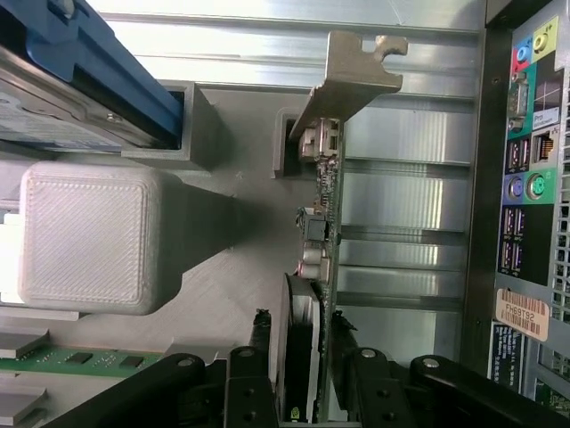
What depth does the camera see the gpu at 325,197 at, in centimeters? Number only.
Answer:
14.4
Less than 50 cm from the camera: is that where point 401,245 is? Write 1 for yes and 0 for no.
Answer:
1
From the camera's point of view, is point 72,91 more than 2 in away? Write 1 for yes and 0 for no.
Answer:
1
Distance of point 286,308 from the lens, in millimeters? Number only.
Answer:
142
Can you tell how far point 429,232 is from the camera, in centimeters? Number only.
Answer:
21.0
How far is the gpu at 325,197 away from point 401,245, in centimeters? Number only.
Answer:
8.9
